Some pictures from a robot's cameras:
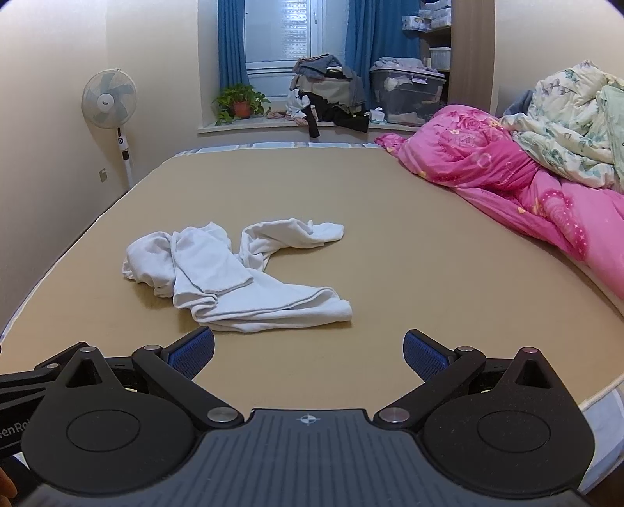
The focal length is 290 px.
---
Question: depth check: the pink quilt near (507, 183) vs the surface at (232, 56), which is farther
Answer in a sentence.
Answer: The surface at (232, 56) is farther.

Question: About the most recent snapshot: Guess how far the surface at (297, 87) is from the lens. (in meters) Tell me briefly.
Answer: Roughly 2.0 metres from the viewpoint.

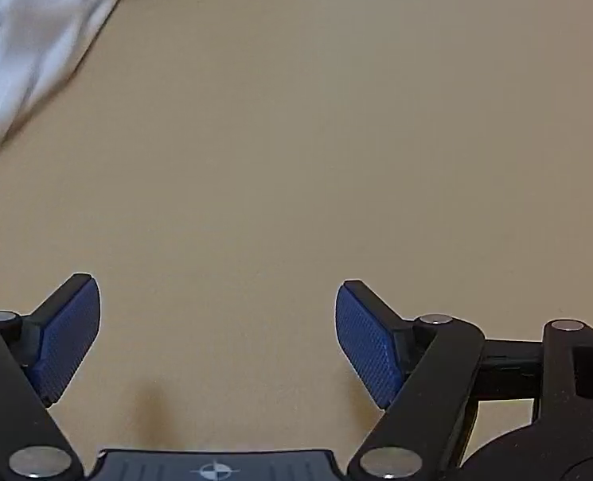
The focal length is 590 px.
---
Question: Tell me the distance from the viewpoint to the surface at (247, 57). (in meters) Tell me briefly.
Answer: 0.3 metres.

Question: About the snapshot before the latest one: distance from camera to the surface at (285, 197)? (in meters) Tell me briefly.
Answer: Around 0.9 metres.

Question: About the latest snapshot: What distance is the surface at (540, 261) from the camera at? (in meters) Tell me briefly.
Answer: 0.2 metres, roughly.

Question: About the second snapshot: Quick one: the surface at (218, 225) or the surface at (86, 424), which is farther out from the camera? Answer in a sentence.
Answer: The surface at (218, 225) is the farther one.

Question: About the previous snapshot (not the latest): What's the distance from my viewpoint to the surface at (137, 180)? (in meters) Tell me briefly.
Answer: Somewhere near 2.0 metres.

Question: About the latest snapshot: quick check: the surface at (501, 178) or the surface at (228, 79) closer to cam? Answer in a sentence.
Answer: It looks like the surface at (501, 178) is nearer.

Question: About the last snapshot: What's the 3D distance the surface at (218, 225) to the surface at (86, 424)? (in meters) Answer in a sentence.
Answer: It's about 0.1 metres.

